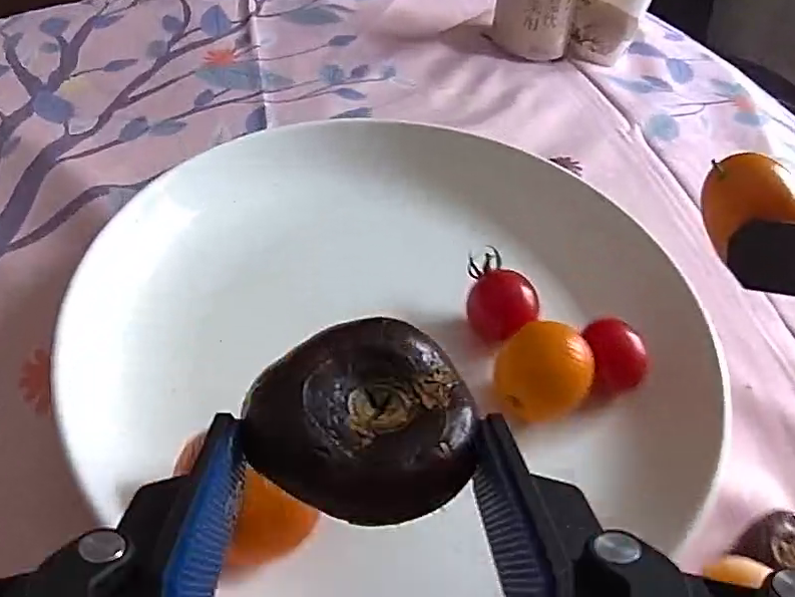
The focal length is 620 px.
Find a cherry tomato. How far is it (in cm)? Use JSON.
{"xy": [502, 299], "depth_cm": 23.6}
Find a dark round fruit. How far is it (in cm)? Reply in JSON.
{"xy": [363, 421], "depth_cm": 11.2}
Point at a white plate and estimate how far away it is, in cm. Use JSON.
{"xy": [279, 236], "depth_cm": 28.1}
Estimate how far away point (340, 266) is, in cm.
27.5
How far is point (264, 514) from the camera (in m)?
0.162
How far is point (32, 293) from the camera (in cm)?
25.8
